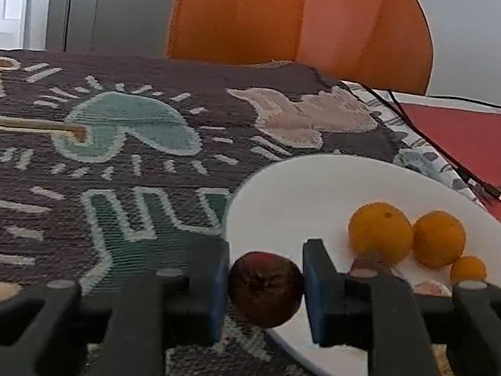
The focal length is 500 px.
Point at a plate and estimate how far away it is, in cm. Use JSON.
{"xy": [295, 200], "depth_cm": 31.6}
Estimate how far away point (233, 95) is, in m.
0.481
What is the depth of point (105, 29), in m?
1.651
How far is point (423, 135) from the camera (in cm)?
49.5
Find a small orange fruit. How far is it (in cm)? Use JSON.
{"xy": [437, 234], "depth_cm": 30.9}
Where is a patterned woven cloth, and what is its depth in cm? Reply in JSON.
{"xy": [18, 166], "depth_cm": 30.9}
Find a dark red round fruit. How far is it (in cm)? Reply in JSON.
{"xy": [265, 282], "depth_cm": 12.5}
